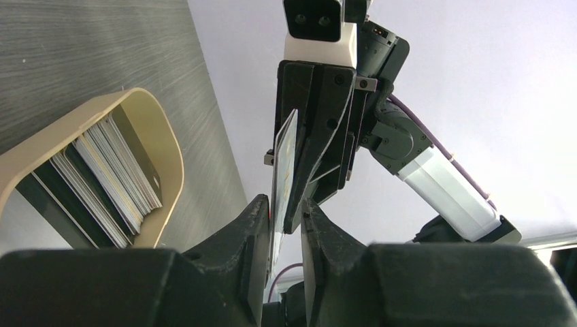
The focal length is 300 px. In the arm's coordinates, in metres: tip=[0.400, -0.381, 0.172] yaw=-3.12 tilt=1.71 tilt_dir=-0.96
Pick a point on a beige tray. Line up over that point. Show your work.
Beige tray: pixel (28, 154)
Spot straight below the gripper: (14, 262)
Offset right in the image ≈ -0.053 m (measured in the arm's xy plane; from this camera angle, the point appears right of the landing spot)
Offset up in the image ≈ 0.001 m
Image right, in the arm's axes = (cos(yaw), sin(yaw)) = (cos(-3.12), sin(-3.12)) = (-1.000, -0.022)
Image up, in the arm's axes = (-sin(yaw), cos(yaw)) = (0.022, -1.000)
Move = offset right · image right + offset up · image up = -0.053 · (-1.000, -0.022) + 0.001 · (0.022, -1.000) = (0.053, 0.000) m
Target = tip + move = (0.400, -0.381) + (0.053, 0.000) = (0.453, -0.381) m
Distance to move = √(0.053² + 0.000²) = 0.053 m
Lined up before the move (within 0.02 m)? 0.053 ≥ 0.02, so no
